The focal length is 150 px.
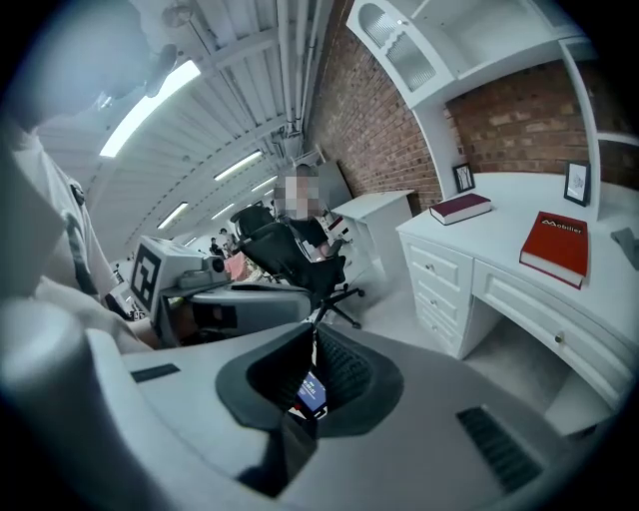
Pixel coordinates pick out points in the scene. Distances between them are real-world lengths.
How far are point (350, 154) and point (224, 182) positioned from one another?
135.48 inches

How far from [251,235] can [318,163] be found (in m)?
3.114

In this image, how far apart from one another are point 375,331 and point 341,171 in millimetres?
2619

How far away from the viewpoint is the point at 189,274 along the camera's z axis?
4.94 inches

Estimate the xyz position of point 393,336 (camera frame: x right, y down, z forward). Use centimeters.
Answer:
(54.9, 62.0, 92.4)

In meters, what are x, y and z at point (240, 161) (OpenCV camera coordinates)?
(-1.685, -1.956, 2.806)

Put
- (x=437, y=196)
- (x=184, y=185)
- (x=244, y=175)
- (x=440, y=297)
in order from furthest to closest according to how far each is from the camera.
1. (x=244, y=175)
2. (x=184, y=185)
3. (x=437, y=196)
4. (x=440, y=297)

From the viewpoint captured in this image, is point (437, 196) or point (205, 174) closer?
point (437, 196)

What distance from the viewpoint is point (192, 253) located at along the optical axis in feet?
0.478

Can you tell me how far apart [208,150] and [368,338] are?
12.129ft

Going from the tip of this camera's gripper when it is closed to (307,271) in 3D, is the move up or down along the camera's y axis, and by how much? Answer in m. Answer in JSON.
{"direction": "down", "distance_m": 0.088}

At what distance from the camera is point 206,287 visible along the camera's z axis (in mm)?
132

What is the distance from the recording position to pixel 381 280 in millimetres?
1502

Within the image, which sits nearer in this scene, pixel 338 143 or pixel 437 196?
pixel 437 196

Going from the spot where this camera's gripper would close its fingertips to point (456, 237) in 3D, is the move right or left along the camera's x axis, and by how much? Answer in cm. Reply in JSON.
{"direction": "right", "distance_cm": 47.2}

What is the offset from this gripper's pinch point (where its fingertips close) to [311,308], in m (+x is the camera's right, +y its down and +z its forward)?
(0.002, -0.001, 0.021)

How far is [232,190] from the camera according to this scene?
364.5 cm

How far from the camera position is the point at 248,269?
2366mm

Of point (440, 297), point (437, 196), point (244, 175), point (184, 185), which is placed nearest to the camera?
point (440, 297)

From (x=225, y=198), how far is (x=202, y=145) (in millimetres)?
1778

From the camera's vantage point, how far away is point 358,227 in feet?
5.198

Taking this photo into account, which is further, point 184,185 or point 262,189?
point 262,189

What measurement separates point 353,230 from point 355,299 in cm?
101.5

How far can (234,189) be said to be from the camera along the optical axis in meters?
3.653

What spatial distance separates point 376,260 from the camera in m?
1.655

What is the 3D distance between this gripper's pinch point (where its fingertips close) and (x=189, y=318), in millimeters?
116

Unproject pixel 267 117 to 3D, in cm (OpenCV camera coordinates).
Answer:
(-98.5, -262.5, 230.7)
